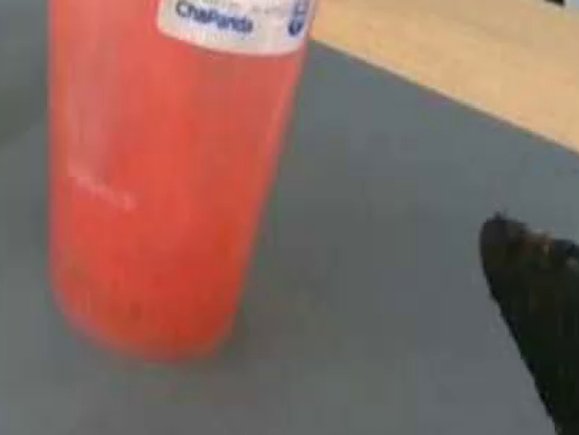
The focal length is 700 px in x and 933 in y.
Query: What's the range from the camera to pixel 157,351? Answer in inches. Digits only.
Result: 8.0
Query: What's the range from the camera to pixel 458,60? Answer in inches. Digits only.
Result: 17.8
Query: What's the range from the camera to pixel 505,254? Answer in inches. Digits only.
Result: 5.1
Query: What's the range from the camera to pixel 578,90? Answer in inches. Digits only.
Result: 18.3
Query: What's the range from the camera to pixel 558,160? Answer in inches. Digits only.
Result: 15.0
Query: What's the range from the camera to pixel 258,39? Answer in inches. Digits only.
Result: 6.0
